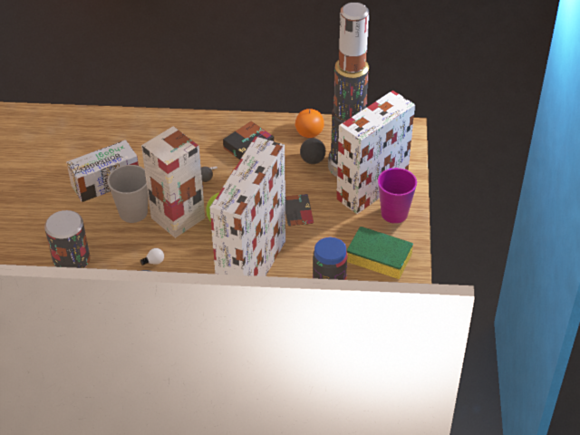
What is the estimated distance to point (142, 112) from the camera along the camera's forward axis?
99.77 inches

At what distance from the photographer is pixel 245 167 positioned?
79.69 inches

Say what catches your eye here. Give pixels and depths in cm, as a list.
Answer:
- cup (130, 192): 221.9 cm
- sponge (379, 252): 219.0 cm

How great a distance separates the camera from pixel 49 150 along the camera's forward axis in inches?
96.38

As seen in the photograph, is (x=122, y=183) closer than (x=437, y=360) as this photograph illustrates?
No

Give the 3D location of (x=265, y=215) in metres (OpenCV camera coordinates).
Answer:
(-0.046, -0.004, 2.075)

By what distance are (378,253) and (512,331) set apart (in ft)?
2.231

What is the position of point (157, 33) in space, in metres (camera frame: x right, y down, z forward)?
(-0.470, -0.653, 3.950)

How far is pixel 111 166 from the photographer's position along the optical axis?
231.4 cm

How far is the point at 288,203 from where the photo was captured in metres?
2.332

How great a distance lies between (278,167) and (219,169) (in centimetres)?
35.8

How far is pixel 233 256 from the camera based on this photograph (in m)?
2.027

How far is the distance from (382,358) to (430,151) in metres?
1.905

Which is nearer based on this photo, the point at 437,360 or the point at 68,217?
the point at 437,360

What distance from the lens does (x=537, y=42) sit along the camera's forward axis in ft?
12.807

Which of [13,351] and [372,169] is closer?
[13,351]

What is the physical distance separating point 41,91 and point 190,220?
164.3 centimetres

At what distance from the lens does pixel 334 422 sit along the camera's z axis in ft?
5.967
